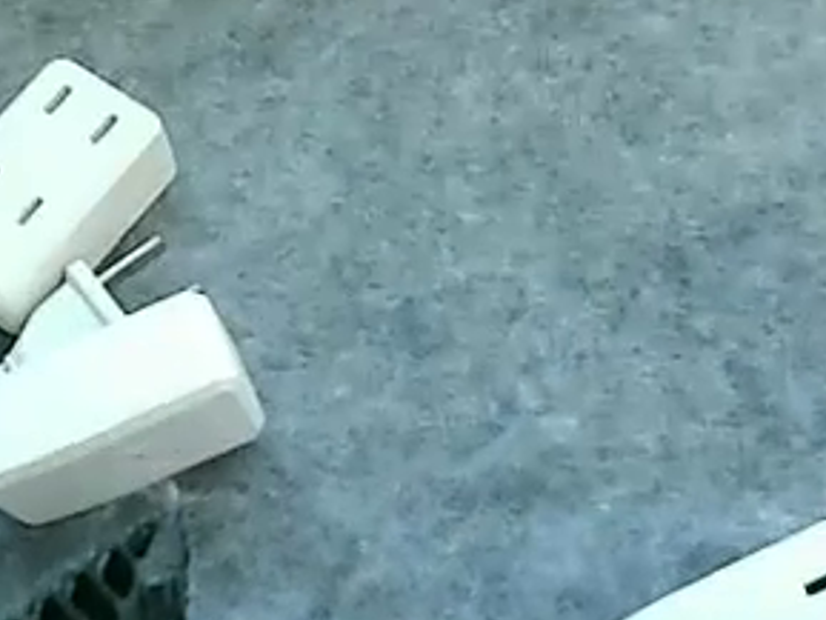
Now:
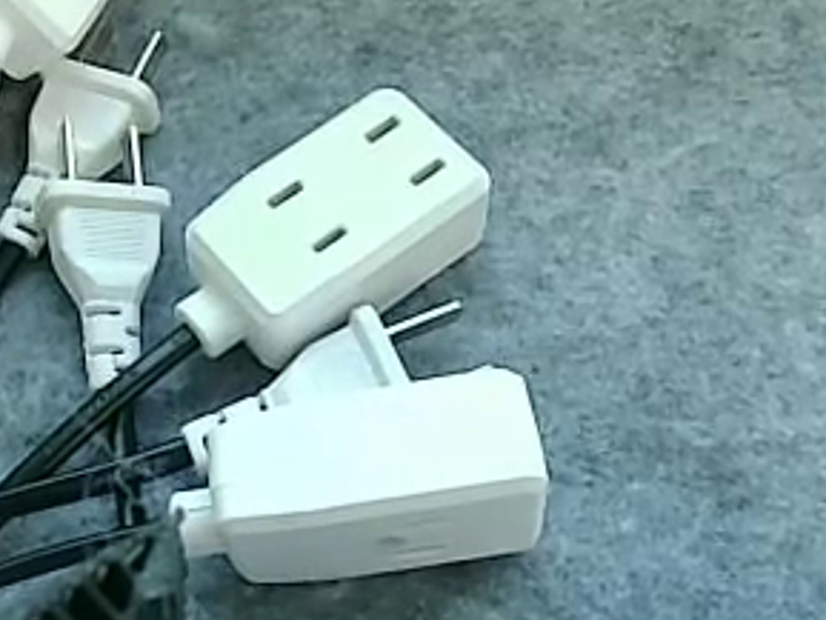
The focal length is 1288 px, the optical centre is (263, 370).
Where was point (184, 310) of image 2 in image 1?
out of view
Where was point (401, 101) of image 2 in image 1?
[71, 69]
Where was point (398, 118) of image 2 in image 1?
[70, 86]
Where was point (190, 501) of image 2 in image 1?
out of view
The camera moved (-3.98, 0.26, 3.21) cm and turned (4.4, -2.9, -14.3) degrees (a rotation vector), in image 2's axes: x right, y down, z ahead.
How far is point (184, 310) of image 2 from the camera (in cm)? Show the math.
In image 1: out of view, so can't triangulate
Depth by eye ≈ 23.5 cm
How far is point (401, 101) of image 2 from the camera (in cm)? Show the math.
In image 1: (71, 69)
Lens distortion: small
Without the rotation = (71, 69) rotated by (-4.4, 2.9, 14.3) degrees = (205, 143)
Parallax in x = 205 - 401 = -196 px
Pixels from centre = 205 - 263 = -58 px
Depth = (focal length · move right - pixels from centre · move ahead) / parallax = (1288 · (-3.98) - (-58) · 3.21) / (-196) = (-5126.24 - (-186.18)) / (-196) = -4940.06 / (-196) = 25.2 cm
